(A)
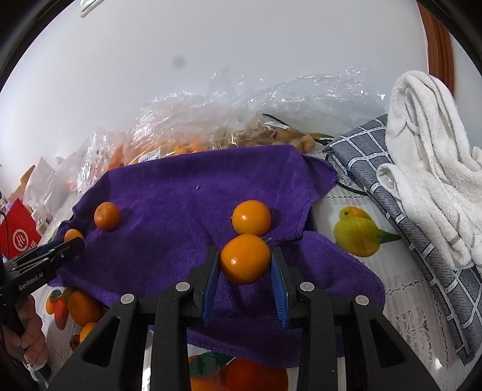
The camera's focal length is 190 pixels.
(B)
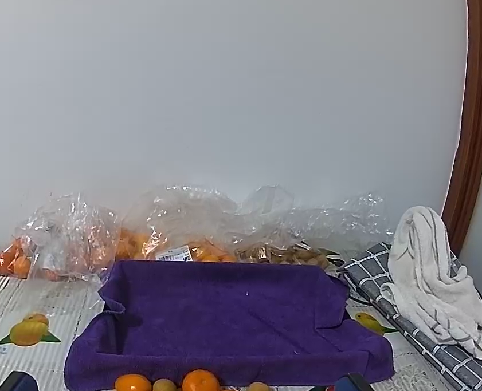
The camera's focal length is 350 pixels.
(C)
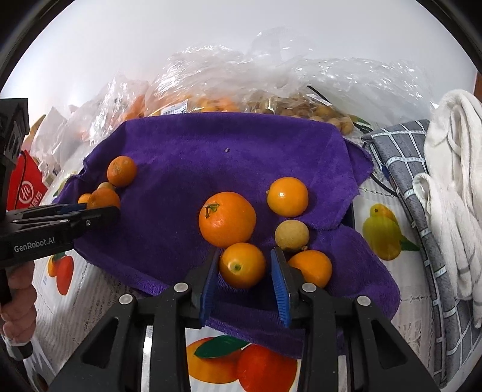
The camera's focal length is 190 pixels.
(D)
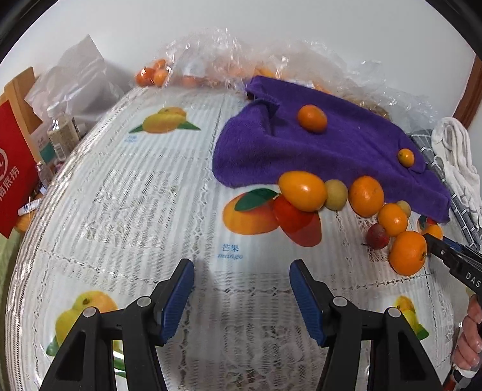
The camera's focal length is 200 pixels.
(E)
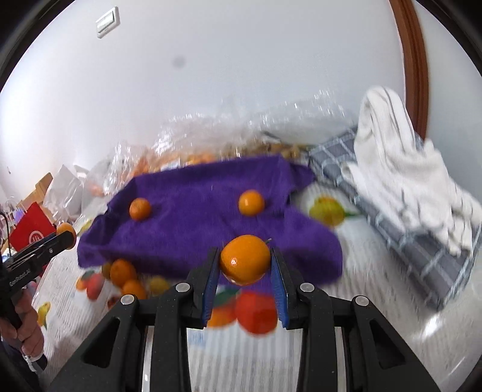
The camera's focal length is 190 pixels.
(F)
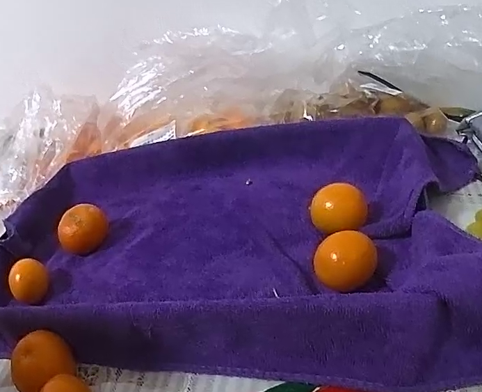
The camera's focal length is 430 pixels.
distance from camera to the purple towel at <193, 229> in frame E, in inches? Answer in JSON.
{"estimate_in": 10.0}
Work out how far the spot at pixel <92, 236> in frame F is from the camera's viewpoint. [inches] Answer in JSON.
{"estimate_in": 12.2}
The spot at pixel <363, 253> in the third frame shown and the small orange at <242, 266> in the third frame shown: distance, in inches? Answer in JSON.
{"estimate_in": 3.1}
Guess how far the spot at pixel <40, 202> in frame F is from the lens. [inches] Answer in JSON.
{"estimate_in": 14.6}
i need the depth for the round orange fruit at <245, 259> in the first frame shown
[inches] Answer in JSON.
{"estimate_in": 4.0}
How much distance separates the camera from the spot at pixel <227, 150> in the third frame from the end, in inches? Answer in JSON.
{"estimate_in": 6.3}
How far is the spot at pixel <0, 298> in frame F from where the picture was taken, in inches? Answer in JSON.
{"estimate_in": 11.6}
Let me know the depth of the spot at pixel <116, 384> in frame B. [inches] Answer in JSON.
{"estimate_in": 12.3}
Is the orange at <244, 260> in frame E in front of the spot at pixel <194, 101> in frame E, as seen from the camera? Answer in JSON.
{"estimate": true}
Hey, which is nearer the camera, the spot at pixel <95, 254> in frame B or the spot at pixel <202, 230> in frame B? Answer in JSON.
{"estimate": "spot at pixel <95, 254> in frame B"}
